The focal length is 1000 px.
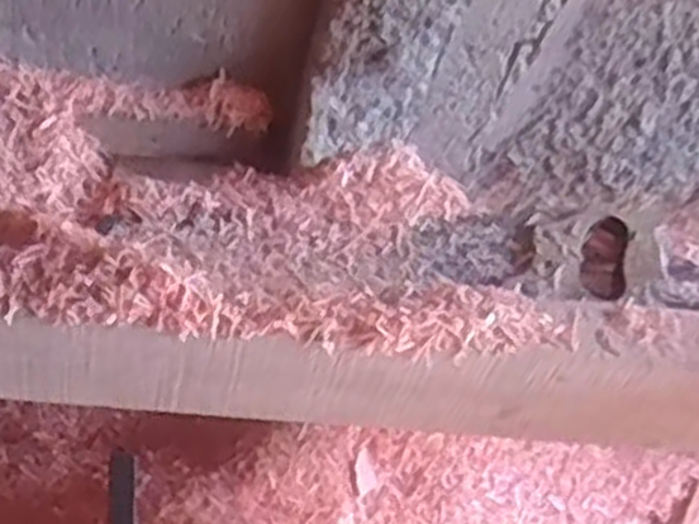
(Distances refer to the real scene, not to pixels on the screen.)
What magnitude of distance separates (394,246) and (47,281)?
337 mm

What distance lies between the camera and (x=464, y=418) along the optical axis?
2.922 feet

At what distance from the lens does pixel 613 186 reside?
109.3 cm

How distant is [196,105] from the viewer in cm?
94.0

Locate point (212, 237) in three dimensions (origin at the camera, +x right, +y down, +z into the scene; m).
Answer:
(-0.127, -0.021, 0.902)

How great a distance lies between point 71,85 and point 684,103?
565 millimetres

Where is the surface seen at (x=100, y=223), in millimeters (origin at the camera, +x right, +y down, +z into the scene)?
(-227, -35, 889)

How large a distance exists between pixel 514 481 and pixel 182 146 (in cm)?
69.0

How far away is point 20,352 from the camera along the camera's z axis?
0.77 meters

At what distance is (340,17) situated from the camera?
2.841 ft

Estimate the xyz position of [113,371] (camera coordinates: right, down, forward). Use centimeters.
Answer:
(-19.7, 9.1, 80.6)

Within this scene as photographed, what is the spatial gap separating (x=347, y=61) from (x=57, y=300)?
1.078ft

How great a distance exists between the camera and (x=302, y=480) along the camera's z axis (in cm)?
117.2

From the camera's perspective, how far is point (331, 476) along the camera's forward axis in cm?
119.3

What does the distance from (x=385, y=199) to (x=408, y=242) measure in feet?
0.15

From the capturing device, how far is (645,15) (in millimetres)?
931

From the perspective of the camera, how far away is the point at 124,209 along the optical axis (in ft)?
2.95

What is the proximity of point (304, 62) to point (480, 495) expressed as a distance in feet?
2.18
